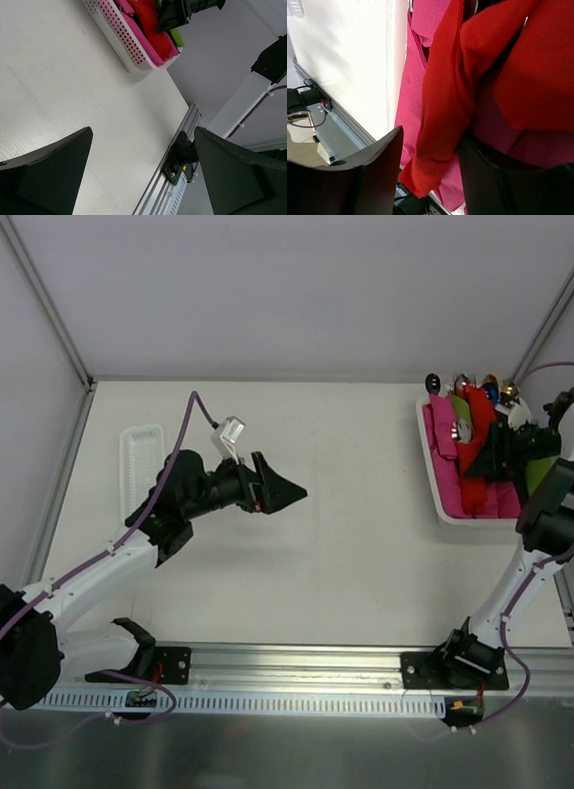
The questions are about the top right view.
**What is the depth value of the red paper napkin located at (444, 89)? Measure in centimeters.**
11

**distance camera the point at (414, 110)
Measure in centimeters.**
18

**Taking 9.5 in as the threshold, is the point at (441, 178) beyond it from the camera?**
no

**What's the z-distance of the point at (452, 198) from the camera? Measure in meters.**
0.18

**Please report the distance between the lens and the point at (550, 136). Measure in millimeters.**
96

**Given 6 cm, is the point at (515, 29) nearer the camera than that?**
no

